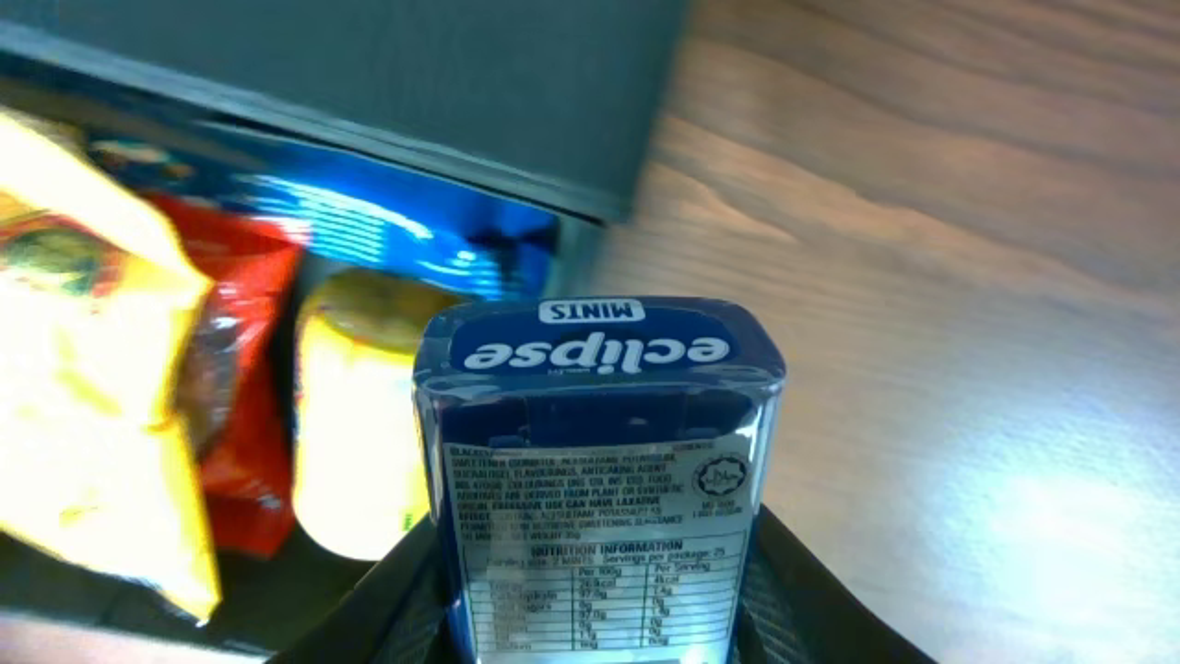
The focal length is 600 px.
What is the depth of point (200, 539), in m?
0.185
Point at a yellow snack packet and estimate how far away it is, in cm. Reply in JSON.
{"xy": [104, 288], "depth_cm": 12.8}
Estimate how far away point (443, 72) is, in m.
0.108
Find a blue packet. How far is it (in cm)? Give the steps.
Position in the image: (596, 403)
Edges: (430, 480), (764, 480)
Size in the image = 764 - 430 = 334 px
True size ≈ 3.9 cm
Distance from the camera = focal length × true size / size in the image = 600 × 3.9 / 334 = 7.0 cm
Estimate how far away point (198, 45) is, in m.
0.103
